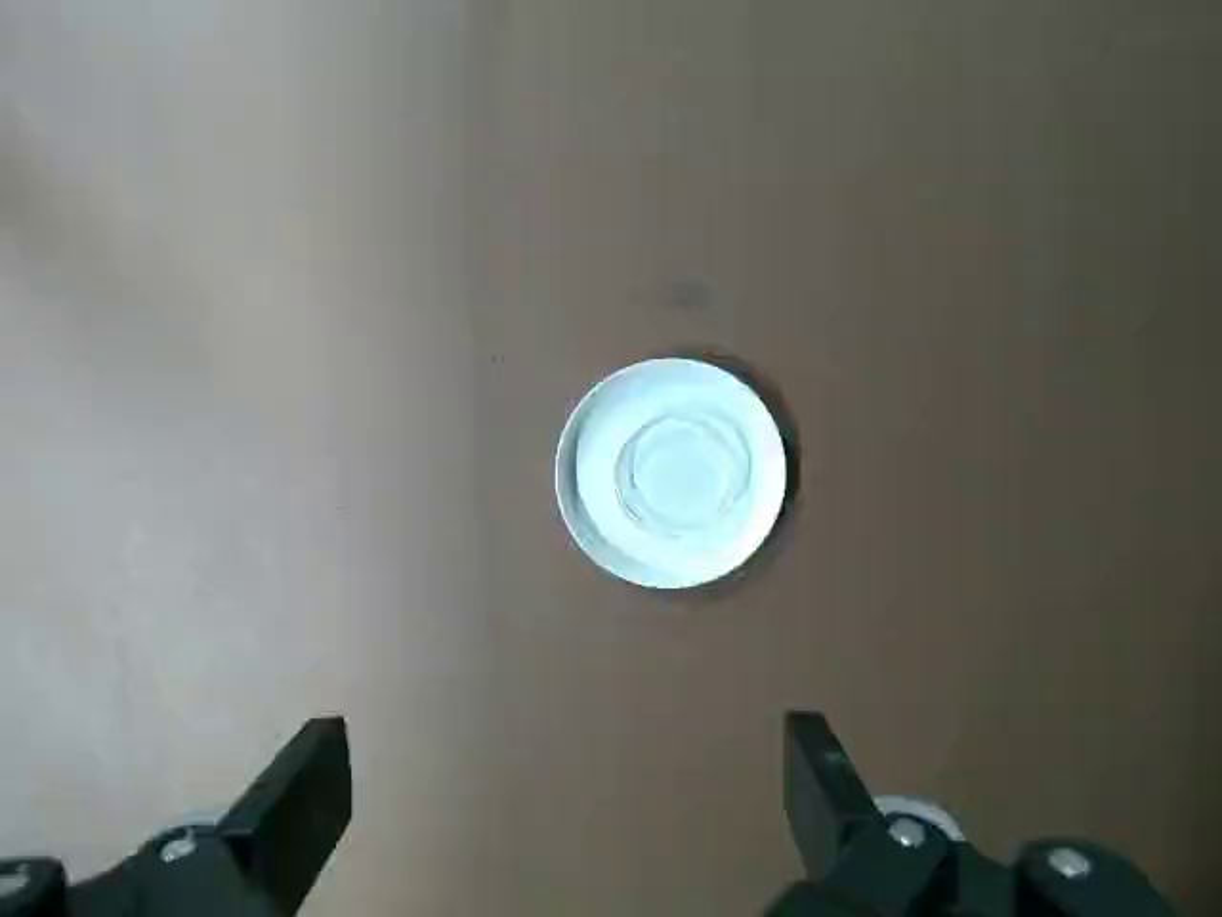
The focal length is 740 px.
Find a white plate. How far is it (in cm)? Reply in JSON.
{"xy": [673, 449], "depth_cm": 60.2}
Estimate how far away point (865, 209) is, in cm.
58.7
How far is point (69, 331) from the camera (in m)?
0.587
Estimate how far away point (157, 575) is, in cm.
60.9
